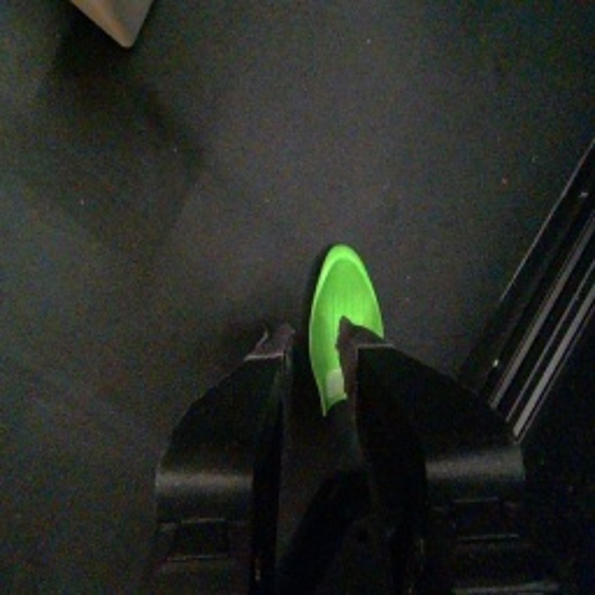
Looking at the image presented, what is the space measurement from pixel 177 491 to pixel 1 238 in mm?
117

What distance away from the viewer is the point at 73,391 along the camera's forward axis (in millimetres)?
146

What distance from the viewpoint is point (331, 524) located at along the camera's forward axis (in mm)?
178

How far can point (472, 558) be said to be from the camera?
6.5 centimetres

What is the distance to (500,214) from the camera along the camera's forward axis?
6.97 inches

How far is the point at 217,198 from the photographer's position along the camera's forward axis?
148 mm

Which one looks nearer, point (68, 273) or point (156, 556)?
point (156, 556)

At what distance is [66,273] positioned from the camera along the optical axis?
14.0cm

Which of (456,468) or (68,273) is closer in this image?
(456,468)

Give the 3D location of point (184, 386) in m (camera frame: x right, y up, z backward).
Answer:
(-0.049, -0.029, -0.155)

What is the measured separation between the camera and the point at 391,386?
94 mm

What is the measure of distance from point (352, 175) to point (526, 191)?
3.58 inches

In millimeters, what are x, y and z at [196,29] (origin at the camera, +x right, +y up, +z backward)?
(-39, 76, -138)

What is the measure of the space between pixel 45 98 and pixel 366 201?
128 mm

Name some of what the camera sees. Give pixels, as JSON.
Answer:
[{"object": "corn husk", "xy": [342, 314]}]

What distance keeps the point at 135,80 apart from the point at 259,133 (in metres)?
0.048

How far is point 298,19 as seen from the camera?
14.6 cm

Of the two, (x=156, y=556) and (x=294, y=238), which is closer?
(x=156, y=556)
